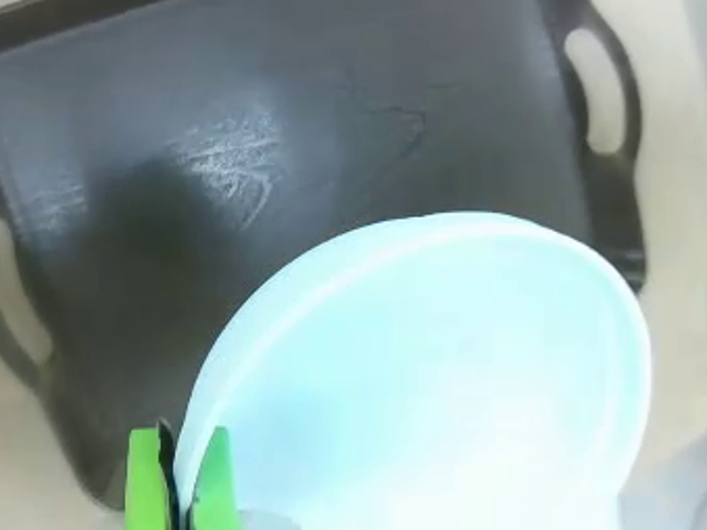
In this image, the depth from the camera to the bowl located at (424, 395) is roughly 17 cm.
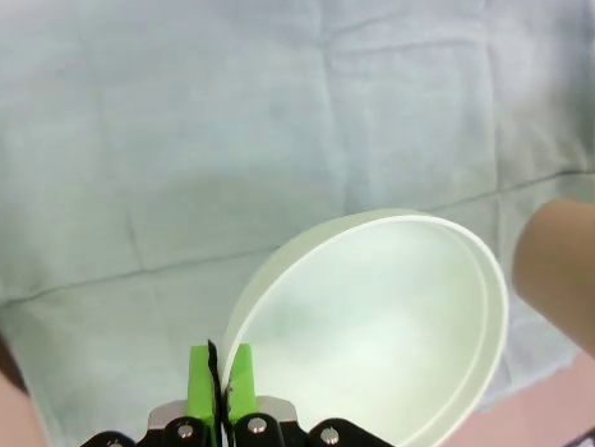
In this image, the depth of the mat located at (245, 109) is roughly 23 cm.
